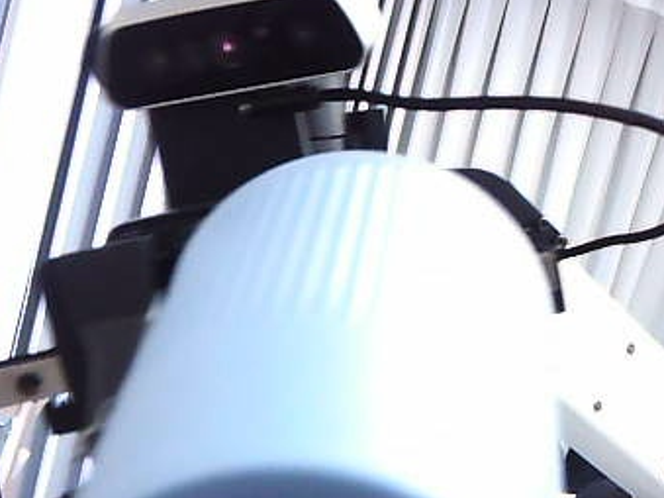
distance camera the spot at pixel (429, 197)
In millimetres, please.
135 millimetres
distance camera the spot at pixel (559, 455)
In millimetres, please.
104 millimetres
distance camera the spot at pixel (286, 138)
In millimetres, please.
279 millimetres
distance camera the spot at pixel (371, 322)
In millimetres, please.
102 millimetres
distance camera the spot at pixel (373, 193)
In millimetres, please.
134 millimetres
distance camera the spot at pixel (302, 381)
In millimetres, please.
92 millimetres
